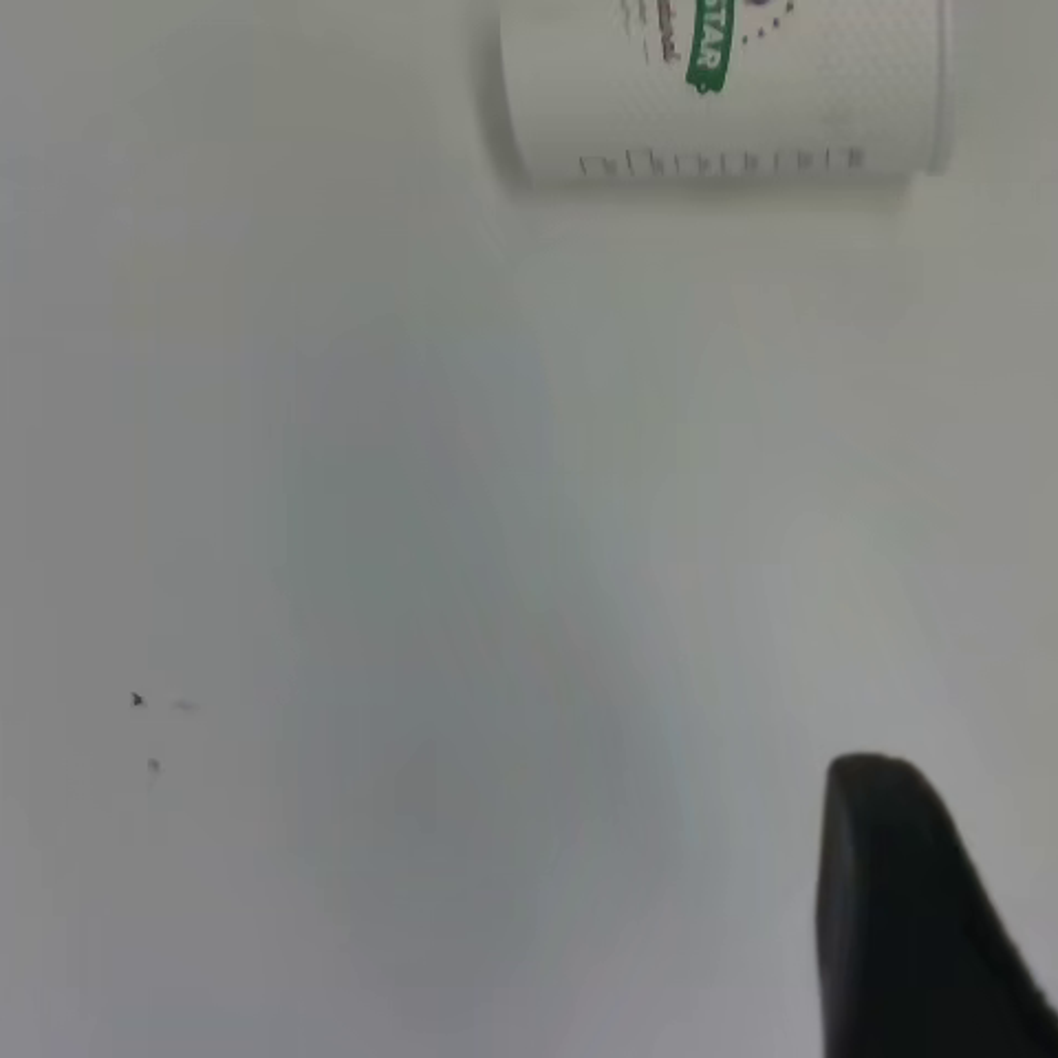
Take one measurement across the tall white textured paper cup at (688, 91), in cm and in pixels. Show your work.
True size ~ 12.5 cm
Opposite edges: (508, 91), (948, 91)
Apparent size = 948 - 508 = 440 px
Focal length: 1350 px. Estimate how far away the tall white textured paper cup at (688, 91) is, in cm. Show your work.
Depth = focal length * true size / apparent size = 1350 * 12.5 / 440 = 38.4 cm
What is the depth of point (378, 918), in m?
0.422
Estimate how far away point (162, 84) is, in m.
0.460
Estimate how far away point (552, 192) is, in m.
0.452
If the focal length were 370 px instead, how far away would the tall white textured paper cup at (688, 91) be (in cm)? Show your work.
Depth = focal length * true size / apparent size = 370 * 12.5 / 440 = 10.5 cm
